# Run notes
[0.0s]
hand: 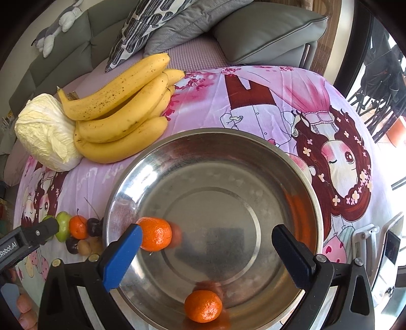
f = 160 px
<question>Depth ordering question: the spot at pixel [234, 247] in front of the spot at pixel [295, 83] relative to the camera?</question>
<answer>yes</answer>
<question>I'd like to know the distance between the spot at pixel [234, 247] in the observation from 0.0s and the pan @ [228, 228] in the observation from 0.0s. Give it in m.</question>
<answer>Measured in 3D, the distance from the spot at pixel [234, 247] in the observation from 0.0s to the pan @ [228, 228] in the observation from 0.0s is 0.022 meters.</answer>
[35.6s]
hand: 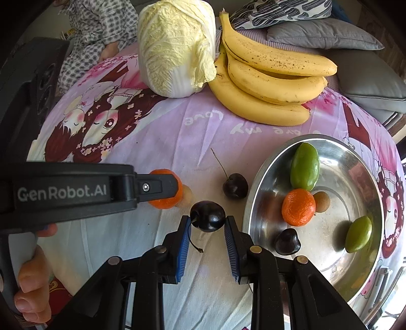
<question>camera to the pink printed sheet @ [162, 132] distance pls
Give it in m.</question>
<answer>The pink printed sheet @ [162, 132] is at a depth of 0.209 meters.</answer>
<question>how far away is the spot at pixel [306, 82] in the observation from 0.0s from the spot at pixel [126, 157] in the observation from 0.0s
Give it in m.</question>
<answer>The segment joining the spot at pixel [126, 157] in the observation from 0.0s and the spot at pixel [306, 82] in the observation from 0.0s has a length of 0.380 meters.</answer>
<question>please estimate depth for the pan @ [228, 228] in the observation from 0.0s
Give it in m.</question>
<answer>The image puts the pan @ [228, 228] in the observation from 0.0s at a depth of 0.163 meters.</answer>
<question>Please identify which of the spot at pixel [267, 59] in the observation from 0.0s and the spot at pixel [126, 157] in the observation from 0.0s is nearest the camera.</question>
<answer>For the spot at pixel [267, 59] in the observation from 0.0s versus the spot at pixel [126, 157] in the observation from 0.0s, closer to the camera is the spot at pixel [126, 157] in the observation from 0.0s.</answer>
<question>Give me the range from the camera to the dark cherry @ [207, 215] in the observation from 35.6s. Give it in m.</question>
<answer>The estimated depth of the dark cherry @ [207, 215] in the observation from 35.6s from the camera is 0.112 meters.</answer>
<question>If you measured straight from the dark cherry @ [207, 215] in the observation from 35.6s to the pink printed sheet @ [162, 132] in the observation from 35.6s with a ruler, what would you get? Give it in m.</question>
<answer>The dark cherry @ [207, 215] in the observation from 35.6s and the pink printed sheet @ [162, 132] in the observation from 35.6s sit about 0.148 meters from each other.</answer>
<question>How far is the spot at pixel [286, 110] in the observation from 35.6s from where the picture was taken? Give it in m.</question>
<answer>The distance between the lens and the spot at pixel [286, 110] in the observation from 35.6s is 0.188 meters.</answer>
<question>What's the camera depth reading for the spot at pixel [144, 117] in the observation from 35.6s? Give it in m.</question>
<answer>The camera sees the spot at pixel [144, 117] in the observation from 35.6s at a depth of 0.225 meters.</answer>
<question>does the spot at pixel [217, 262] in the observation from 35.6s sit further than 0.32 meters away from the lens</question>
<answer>no</answer>
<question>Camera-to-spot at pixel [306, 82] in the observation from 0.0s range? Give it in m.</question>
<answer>The spot at pixel [306, 82] in the observation from 0.0s is at a depth of 0.235 meters.</answer>
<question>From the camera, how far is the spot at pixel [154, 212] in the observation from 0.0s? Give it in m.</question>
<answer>The range from the camera to the spot at pixel [154, 212] in the observation from 0.0s is 0.179 meters.</answer>
